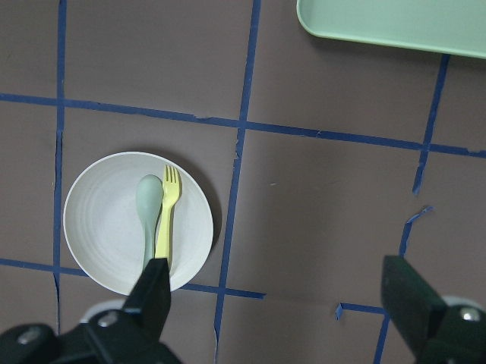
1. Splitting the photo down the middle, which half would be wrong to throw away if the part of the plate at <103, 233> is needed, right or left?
left
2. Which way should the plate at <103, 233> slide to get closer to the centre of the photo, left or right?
right
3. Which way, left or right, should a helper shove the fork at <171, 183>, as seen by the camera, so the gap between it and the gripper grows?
left
